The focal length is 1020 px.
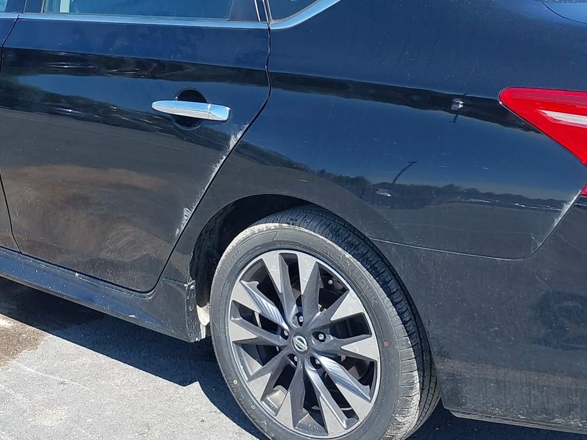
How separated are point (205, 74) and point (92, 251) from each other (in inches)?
32.3

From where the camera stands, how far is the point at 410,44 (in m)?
2.63

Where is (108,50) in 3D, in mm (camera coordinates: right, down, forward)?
(-582, -534, 3189)

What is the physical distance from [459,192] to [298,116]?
0.52 m

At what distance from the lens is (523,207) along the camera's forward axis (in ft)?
8.00

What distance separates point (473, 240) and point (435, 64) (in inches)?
17.9

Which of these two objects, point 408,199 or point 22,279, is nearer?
point 408,199

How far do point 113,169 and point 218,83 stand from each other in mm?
514

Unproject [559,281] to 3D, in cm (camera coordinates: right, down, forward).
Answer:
(63, 14, 244)

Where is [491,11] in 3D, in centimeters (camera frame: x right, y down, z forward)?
(50, -53, 256)

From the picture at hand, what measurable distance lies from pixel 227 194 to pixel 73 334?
1341 mm

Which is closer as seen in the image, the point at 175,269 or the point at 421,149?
the point at 421,149

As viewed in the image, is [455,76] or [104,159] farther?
[104,159]

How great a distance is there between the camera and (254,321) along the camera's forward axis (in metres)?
3.13

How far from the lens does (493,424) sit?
339cm

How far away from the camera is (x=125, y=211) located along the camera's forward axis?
3255mm

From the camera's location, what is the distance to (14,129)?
11.4 feet

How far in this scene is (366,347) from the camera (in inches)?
112

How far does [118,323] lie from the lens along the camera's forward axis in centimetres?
414

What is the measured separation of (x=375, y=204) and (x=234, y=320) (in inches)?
28.2

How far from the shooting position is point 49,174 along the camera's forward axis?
11.2ft
